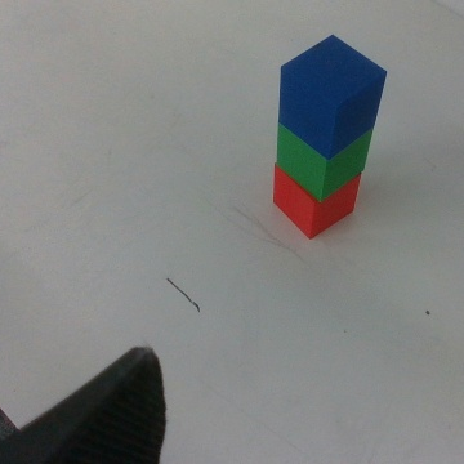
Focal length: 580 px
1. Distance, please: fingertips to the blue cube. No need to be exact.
28 cm
